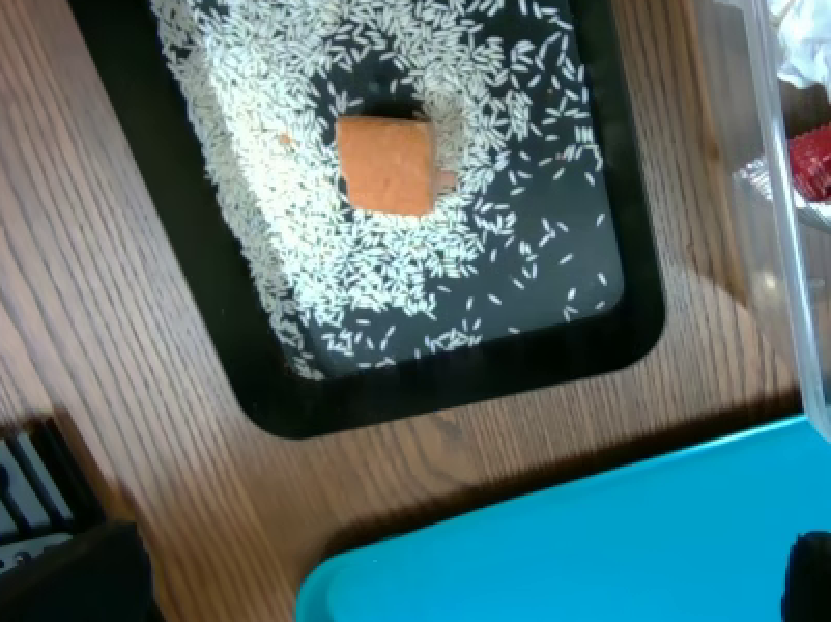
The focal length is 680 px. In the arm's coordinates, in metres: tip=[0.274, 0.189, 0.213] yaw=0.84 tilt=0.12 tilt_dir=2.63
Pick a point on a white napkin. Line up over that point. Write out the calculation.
White napkin: at (829, 1)
Where the gripper would land: (479, 231)
Offset right in the picture ≈ 0.116 m
Offset up in the picture ≈ 0.091 m
Picture right, in the arm's axes = (cos(yaw), sin(yaw)) = (cos(0.84), sin(0.84)) = (0.667, 0.745)
Picture up, in the arm's axes = (-sin(yaw), cos(yaw)) = (-0.745, 0.667)
Move = offset right × picture right + offset up × picture up = 0.116 × (0.667, 0.745) + 0.091 × (-0.745, 0.667) = (0.010, 0.147) m
New position = tip + move = (0.274, 0.189) + (0.010, 0.147) = (0.284, 0.336) m
Distance to move = √(0.010² + 0.147²) = 0.147 m
Already lined up (within 0.02 m)? 0.147 ≥ 0.02, so no
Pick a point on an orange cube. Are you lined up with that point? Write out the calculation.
Orange cube: at (388, 160)
Where the gripper would land: (479, 231)
Offset right in the picture ≈ -0.037 m
Offset up in the picture ≈ 0.032 m
Picture right, in the arm's axes = (cos(yaw), sin(yaw)) = (cos(0.84), sin(0.84)) = (0.667, 0.745)
Picture up, in the arm's axes = (-sin(yaw), cos(yaw)) = (-0.745, 0.667)
Move = offset right × picture right + offset up × picture up = -0.037 × (0.667, 0.745) + 0.032 × (-0.745, 0.667) = (-0.049, -0.006) m
New position = tip + move = (0.274, 0.189) + (-0.049, -0.006) = (0.225, 0.183) m
Distance to move = √((-0.049)² + (-0.006)²) = 0.049 m
Lined up (within 0.02 m)? 0.049 ≥ 0.02, so no
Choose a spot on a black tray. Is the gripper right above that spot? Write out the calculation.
Black tray: at (622, 338)
Where the gripper would land: (479, 231)
Offset right in the picture ≈ 0.063 m
Offset up in the picture ≈ -0.044 m
Picture right, in the arm's axes = (cos(yaw), sin(yaw)) = (cos(0.84), sin(0.84)) = (0.667, 0.745)
Picture up, in the arm's axes = (-sin(yaw), cos(yaw)) = (-0.745, 0.667)
Move = offset right × picture right + offset up × picture up = 0.063 × (0.667, 0.745) + (-0.044) × (-0.745, 0.667) = (0.075, 0.018) m
New position = tip + move = (0.274, 0.189) + (0.075, 0.018) = (0.349, 0.207) m
Distance to move = √(0.075² + 0.018²) = 0.077 m
Lined up (within 0.02 m)? 0.077 ≥ 0.02, so no
